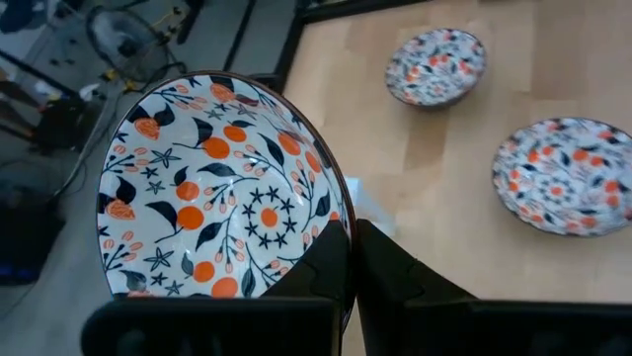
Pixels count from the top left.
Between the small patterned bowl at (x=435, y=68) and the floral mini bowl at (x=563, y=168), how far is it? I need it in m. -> Approximately 0.208 meters.
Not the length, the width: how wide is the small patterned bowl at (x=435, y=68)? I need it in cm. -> Maybe 12.3 centimeters.
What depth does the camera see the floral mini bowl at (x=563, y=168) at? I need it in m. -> It's about 0.333 meters away.
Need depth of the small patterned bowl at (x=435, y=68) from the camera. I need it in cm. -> 44.9 centimeters, roughly.
